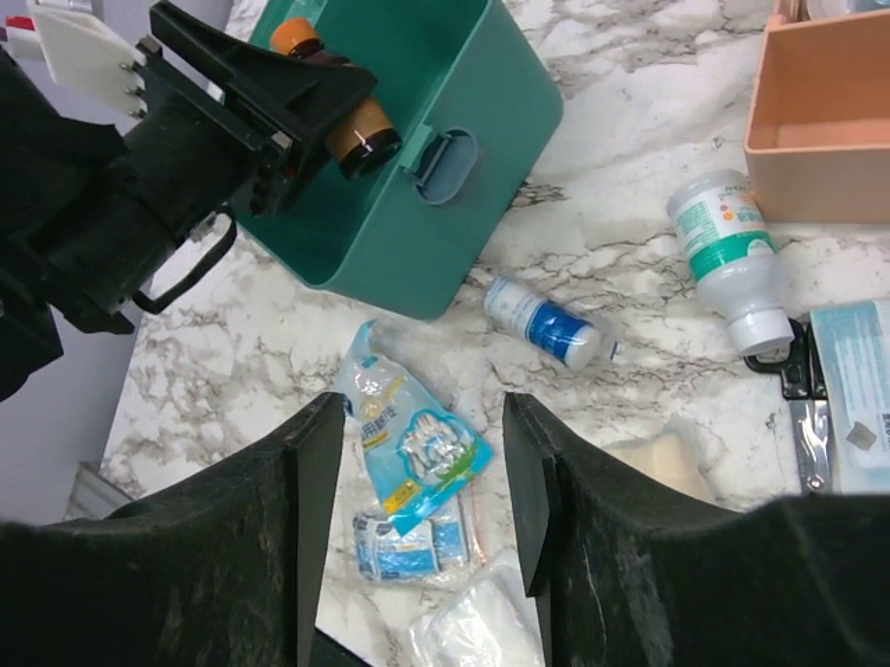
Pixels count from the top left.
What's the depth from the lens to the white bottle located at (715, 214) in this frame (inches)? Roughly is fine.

12 in

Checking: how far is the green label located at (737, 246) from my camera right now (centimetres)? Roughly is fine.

29 cm

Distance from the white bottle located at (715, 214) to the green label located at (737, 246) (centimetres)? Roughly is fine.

2 cm

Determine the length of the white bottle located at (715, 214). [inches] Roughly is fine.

4 in

